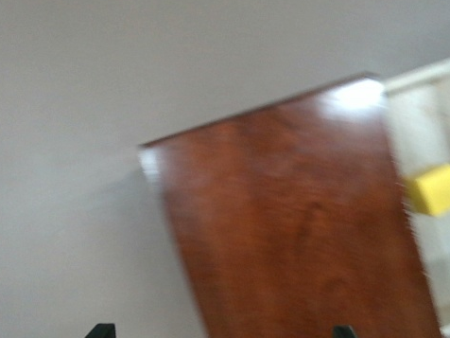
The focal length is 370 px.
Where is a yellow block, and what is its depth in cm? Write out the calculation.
Pixel: (436, 191)
Endpoints: (428, 171), (445, 212)
Size in pixels = sqrt((445 - 428)^2 + (212 - 171)^2) = 44 px
Physical size ≈ 5.6 cm
Depth = focal length * physical size / size in pixels = 370 * 5.6 / 44 = 47.1 cm
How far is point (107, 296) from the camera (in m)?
0.617
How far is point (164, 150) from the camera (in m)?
0.387
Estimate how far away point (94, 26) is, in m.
0.572
